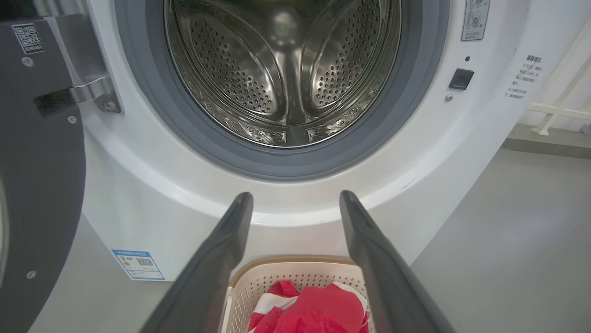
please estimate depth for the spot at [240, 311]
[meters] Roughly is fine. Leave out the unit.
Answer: 0.37
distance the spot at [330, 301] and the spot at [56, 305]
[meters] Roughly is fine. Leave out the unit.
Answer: 0.56
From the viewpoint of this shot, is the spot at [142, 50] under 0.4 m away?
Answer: Yes
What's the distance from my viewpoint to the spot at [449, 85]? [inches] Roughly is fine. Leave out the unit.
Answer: 10
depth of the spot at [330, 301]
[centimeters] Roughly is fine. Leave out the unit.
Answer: 33
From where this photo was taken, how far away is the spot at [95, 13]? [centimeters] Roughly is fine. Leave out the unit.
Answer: 20
